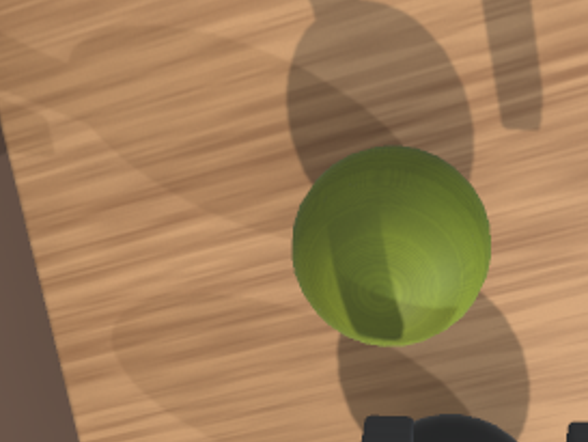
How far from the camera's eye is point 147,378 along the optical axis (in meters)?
0.20

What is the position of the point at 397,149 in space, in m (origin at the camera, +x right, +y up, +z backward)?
(0.022, 0.015, -0.134)

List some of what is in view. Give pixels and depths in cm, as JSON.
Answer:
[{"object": "ball", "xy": [390, 246], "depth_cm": 12.1}]

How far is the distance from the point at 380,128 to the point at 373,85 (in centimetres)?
1.0

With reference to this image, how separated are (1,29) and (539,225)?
13.4 cm

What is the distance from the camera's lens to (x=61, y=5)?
0.16 meters

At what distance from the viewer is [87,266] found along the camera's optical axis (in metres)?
0.19

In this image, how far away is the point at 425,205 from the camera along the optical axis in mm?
123

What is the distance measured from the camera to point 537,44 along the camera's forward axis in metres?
0.14

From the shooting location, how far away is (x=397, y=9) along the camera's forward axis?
143 millimetres

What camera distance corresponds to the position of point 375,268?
0.401ft

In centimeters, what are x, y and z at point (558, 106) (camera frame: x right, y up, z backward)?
(6.1, 2.6, -14.2)

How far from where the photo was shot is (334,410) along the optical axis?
19.1cm
